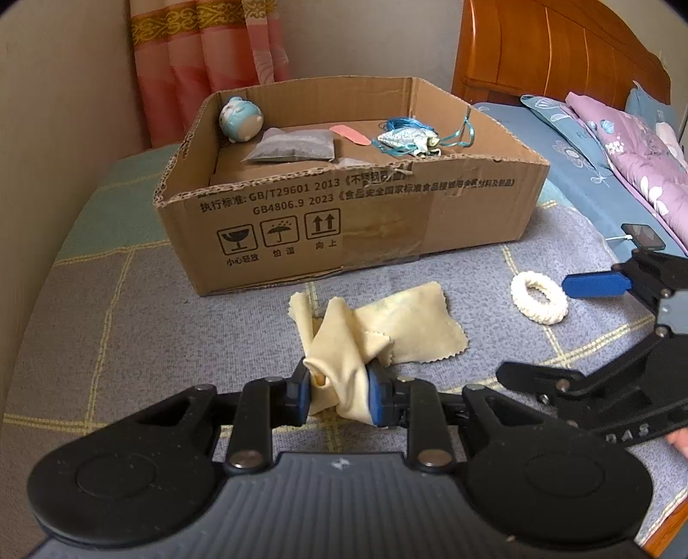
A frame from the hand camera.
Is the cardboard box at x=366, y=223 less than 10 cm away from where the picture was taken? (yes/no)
no

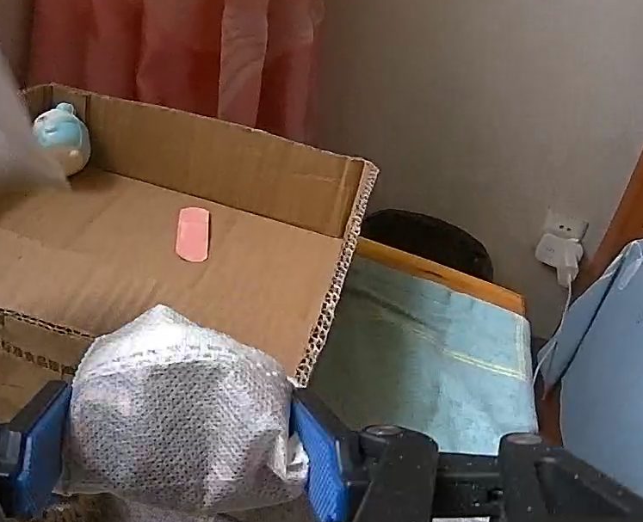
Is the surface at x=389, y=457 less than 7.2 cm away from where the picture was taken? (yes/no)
no

